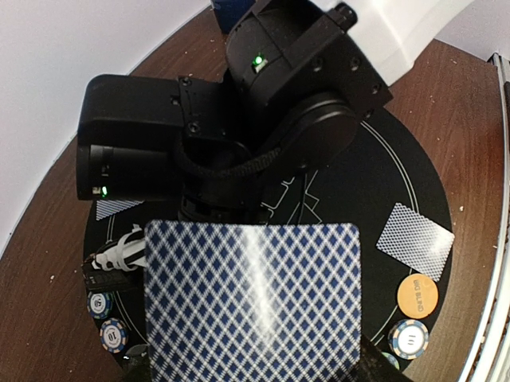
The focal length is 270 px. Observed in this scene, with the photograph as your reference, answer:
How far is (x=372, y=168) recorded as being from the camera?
30.8 centimetres

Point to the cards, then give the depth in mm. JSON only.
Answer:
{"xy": [251, 302], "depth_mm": 63}

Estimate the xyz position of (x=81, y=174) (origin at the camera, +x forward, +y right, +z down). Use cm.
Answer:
(10.9, -8.7, -1.2)

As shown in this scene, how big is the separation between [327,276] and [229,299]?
26mm

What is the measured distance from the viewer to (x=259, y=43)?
0.11 metres

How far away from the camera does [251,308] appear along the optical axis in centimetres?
6.3

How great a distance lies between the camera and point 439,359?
0.679 ft

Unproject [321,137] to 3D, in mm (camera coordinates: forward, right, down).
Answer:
(112, 26, -26)

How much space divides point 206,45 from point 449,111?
467 mm

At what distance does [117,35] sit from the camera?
433mm

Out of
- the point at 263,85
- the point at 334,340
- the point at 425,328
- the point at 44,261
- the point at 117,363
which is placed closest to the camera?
the point at 334,340

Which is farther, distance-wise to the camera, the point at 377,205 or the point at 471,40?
the point at 471,40

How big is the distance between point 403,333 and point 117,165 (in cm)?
27.0

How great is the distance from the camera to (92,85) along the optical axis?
0.10 m

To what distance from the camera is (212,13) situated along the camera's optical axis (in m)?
0.55

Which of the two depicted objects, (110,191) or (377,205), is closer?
(110,191)

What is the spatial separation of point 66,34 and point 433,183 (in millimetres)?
639

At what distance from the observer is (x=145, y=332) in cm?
26.2
